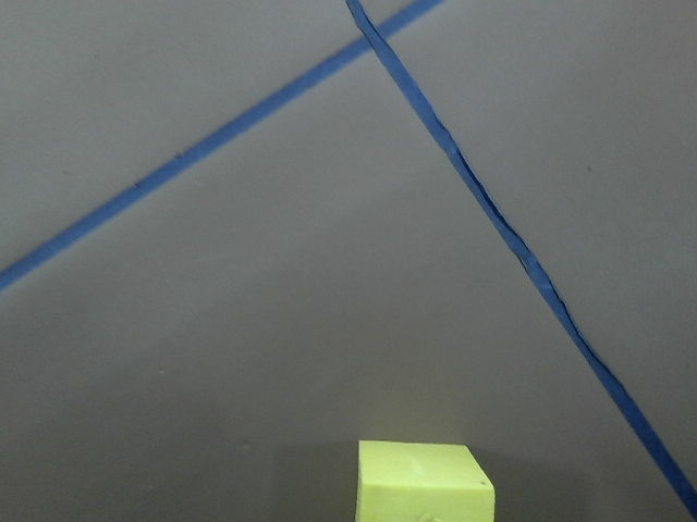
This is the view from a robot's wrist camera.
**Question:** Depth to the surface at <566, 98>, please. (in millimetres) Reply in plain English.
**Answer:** 299 millimetres from the camera.

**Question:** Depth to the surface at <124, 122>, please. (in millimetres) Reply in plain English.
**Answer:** 297 millimetres from the camera.

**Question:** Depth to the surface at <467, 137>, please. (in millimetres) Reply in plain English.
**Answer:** 298 millimetres from the camera.

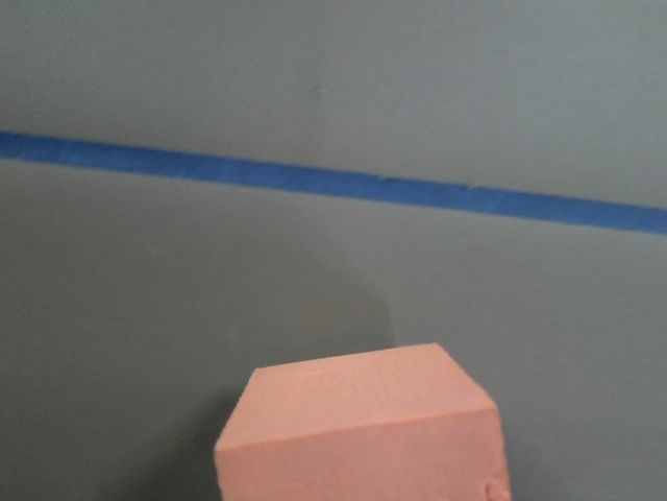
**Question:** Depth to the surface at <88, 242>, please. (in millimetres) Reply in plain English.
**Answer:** 170 millimetres from the camera.

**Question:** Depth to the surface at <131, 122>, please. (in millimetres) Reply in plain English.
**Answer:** 172 millimetres from the camera.

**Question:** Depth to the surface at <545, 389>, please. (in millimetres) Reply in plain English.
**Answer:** 175 millimetres from the camera.

